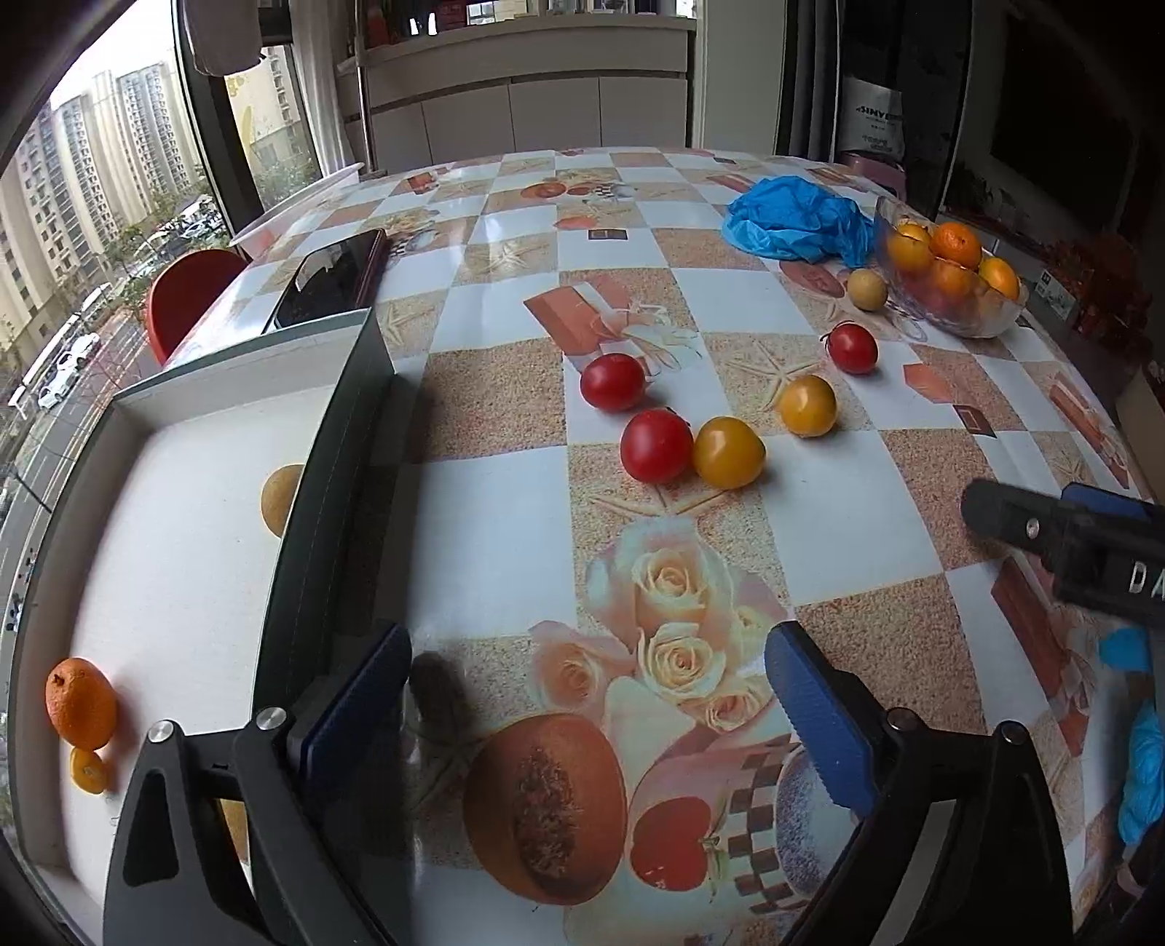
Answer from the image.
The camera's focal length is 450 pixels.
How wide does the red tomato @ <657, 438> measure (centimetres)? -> 2.2 centimetres.
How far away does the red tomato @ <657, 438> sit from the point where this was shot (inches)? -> 5.3 inches.
